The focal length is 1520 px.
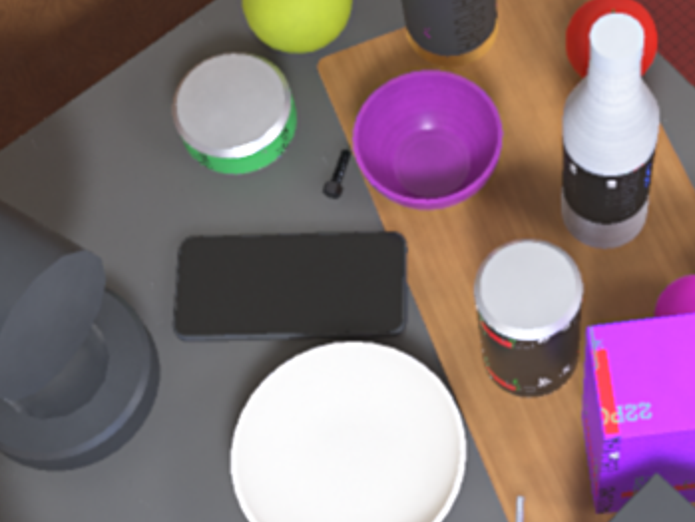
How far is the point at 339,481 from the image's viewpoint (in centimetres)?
100.5

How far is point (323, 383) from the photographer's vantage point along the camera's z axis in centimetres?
102.0

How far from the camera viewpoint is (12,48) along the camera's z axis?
134.1cm

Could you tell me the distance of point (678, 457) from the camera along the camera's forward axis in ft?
2.844

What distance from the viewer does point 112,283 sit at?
3.566 feet

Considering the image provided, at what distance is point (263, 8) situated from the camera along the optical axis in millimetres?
1088

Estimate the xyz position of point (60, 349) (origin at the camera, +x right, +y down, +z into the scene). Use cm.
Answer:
(-16.7, 5.2, 90.8)

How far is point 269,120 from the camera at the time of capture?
1.083 meters

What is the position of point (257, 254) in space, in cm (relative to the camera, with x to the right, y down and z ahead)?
(-6.2, -0.5, 107.2)

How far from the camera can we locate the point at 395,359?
1.001 metres

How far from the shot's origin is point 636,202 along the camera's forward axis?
0.994m

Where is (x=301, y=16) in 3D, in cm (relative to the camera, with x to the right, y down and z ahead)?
(-3.2, -17.2, 108.3)
